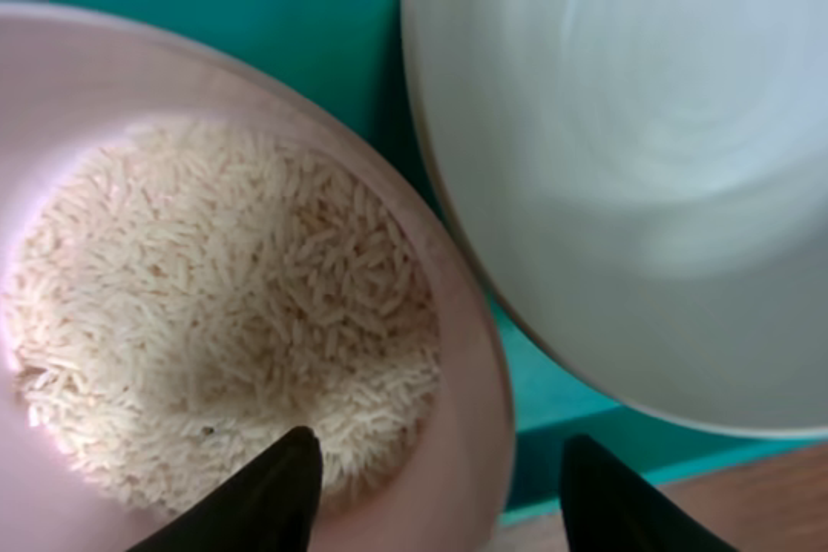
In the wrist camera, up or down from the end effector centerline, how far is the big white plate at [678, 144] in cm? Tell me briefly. About 5.1 cm up.
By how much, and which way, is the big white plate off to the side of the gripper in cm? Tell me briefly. My estimate is 5.1 cm to the right.
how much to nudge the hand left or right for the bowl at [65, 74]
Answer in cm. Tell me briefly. It's 5.1 cm to the left.
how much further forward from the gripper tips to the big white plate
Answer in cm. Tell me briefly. 3.8 cm along the approach axis.
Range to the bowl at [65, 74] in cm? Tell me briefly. Estimated at 6.8 cm.
